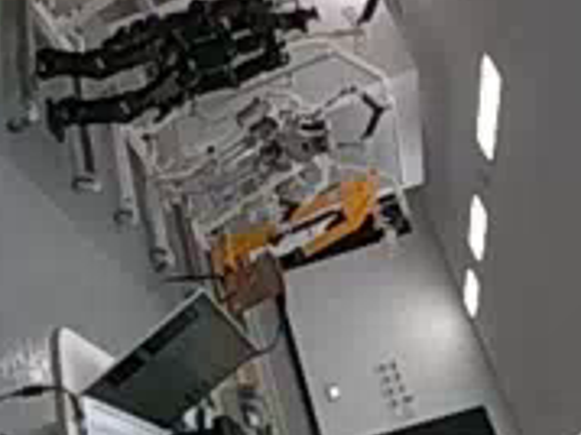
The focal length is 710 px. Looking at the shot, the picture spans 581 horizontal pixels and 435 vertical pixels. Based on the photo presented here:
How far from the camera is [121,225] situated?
3.813 meters

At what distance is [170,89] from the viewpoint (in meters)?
3.264

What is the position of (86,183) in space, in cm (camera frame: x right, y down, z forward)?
(-98.0, -16.2, 329.0)

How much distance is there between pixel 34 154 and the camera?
287.7 cm

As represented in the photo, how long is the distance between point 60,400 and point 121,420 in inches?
7.04

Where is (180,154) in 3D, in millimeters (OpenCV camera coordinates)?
(-791, -453, 4958)

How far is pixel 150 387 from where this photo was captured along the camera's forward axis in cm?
113.0

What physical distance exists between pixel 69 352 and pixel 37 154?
212.0 cm

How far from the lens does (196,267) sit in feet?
17.204

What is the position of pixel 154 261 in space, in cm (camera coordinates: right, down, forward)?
(-81.8, 25.9, 418.1)

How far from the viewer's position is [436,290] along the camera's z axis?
25.209ft

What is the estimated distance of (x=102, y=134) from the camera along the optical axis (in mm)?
3912

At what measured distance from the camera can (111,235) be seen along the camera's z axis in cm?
360.2

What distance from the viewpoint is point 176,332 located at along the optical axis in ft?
3.436
